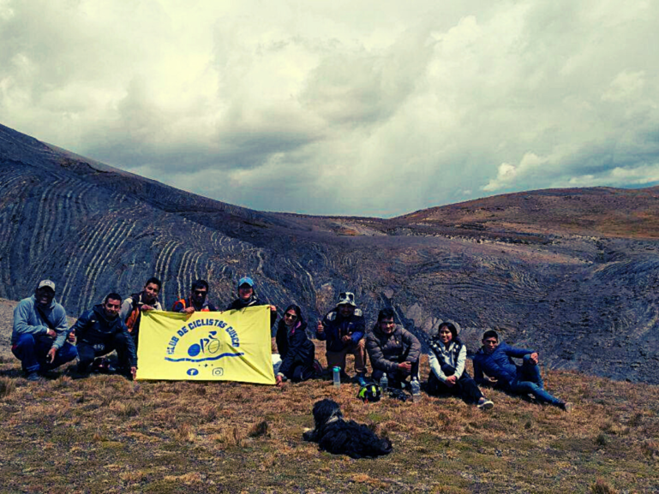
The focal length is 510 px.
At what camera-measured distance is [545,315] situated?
1682cm

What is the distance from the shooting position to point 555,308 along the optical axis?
17090mm

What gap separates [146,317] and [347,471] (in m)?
5.56

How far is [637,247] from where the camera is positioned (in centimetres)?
2715

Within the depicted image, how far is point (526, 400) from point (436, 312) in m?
8.78

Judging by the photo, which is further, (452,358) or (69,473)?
(452,358)

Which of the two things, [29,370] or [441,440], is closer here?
[441,440]

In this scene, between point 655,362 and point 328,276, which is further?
point 328,276

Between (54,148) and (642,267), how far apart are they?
32.8 metres

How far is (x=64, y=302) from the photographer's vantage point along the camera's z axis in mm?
16197

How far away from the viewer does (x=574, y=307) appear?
54.8 ft

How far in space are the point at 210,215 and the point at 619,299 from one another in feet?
62.5

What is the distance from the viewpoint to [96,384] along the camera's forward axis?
8.68 metres

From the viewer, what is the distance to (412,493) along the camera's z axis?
513 centimetres

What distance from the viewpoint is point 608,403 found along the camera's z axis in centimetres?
912

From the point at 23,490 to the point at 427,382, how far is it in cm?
665

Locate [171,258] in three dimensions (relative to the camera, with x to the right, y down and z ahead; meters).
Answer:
(-5.77, 0.44, 18.82)

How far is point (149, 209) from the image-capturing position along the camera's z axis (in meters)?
22.3

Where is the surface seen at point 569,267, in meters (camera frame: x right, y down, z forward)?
(9.59, 0.82, 20.17)

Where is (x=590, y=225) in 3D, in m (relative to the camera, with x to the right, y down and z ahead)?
(23.26, -1.90, 44.89)

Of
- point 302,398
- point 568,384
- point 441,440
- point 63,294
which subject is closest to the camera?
point 441,440

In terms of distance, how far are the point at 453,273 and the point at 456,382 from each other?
38.9 feet

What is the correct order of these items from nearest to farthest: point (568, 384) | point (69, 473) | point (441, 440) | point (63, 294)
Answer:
point (69, 473) < point (441, 440) < point (568, 384) < point (63, 294)
